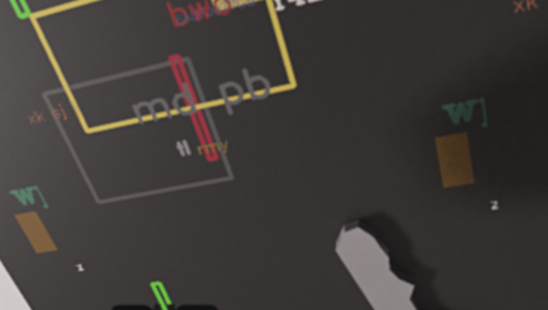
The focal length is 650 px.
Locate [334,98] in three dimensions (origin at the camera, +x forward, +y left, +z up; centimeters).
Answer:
(10.3, -0.9, 0.9)

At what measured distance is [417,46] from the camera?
0.319ft

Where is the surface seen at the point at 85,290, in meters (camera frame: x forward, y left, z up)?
(0.131, 0.039, -0.028)

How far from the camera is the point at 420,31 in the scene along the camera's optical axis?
96 mm

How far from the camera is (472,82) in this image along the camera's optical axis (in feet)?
0.33

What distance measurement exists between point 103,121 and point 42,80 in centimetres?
1.2

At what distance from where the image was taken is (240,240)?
4.73 inches

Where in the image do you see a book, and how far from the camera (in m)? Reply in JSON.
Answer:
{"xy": [339, 95], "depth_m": 0.102}

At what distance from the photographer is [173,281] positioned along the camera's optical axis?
0.418 ft

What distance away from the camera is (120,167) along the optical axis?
0.374 feet

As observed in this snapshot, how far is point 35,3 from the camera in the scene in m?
0.10

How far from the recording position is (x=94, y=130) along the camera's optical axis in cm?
11.0
